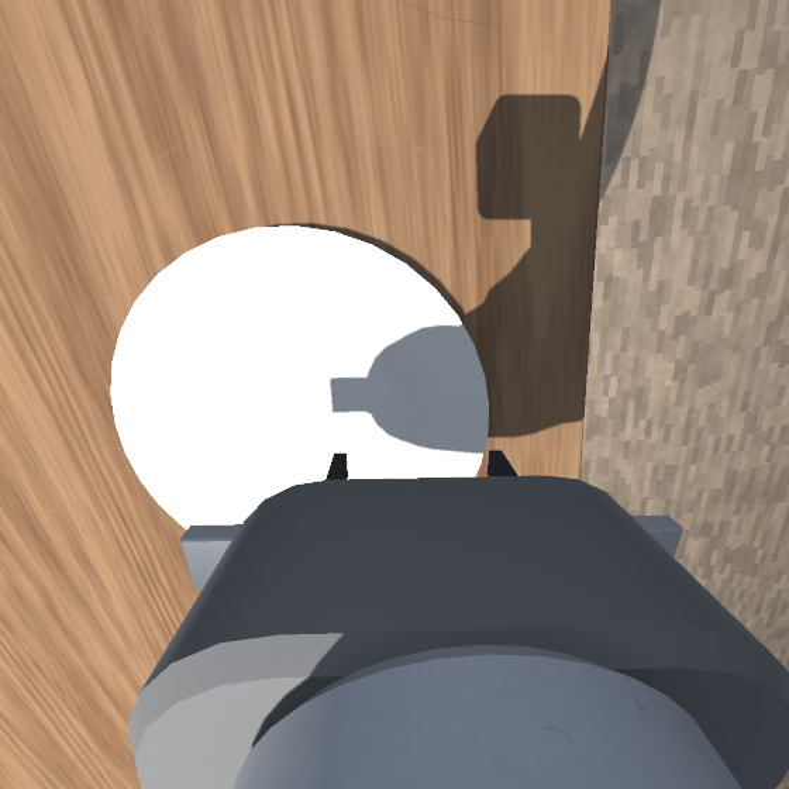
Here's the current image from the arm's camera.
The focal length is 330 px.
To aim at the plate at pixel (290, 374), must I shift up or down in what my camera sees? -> To be aimed dead at the plate, I should move in my camera view up.
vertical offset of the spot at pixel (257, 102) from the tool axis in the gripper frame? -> For the arm to point straight at the spot at pixel (257, 102), its up/down shift in the gripper's own frame is 13.9 cm up.
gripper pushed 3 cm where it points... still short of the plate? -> Yes
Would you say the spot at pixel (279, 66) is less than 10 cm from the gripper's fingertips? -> No
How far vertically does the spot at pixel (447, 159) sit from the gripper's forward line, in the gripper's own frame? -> The vertical component of the spot at pixel (447, 159)'s offset from the gripper axis, in the wrist image, is 12.0 cm up.
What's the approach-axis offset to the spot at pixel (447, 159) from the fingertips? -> For the fingertips to be even with the spot at pixel (447, 159), the arm must advance 5.0 cm.
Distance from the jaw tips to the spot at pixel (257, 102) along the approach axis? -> Measured along the approach axis, the fingertips are short of the spot at pixel (257, 102) by 4.9 cm.
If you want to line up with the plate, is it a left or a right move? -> Relative to my fingers, the plate is on my left.
